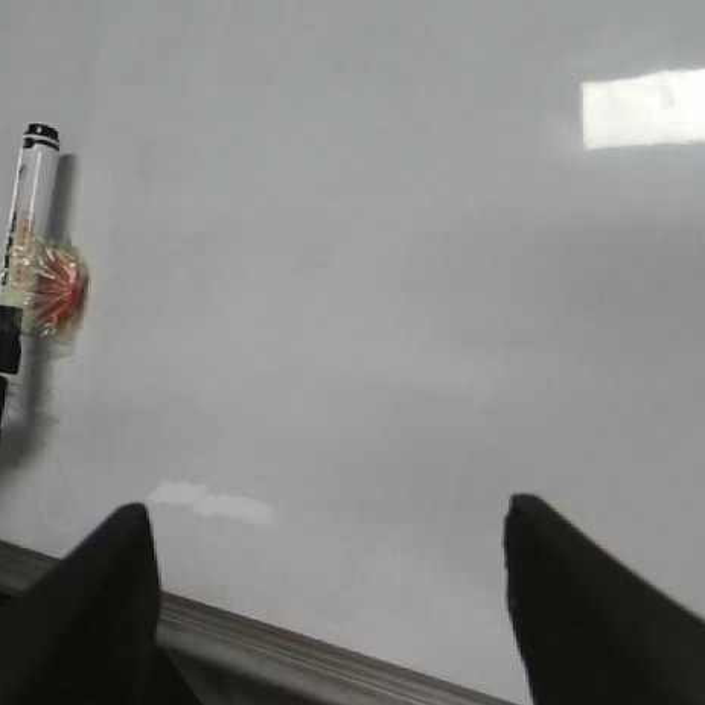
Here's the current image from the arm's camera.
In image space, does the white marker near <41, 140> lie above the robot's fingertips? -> Yes.
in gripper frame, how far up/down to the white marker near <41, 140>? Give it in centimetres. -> Up: 4.1 cm.
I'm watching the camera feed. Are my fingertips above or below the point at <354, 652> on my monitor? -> Above.
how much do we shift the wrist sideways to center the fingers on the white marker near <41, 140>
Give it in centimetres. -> Left: 12.4 cm.
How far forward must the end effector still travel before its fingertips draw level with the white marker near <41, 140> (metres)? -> 0.242 m.
